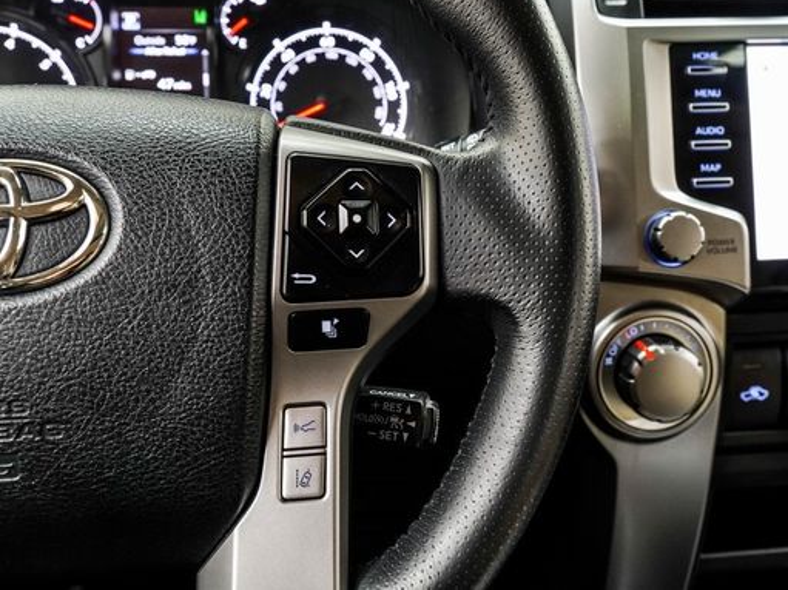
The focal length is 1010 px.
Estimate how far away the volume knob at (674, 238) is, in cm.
45.7
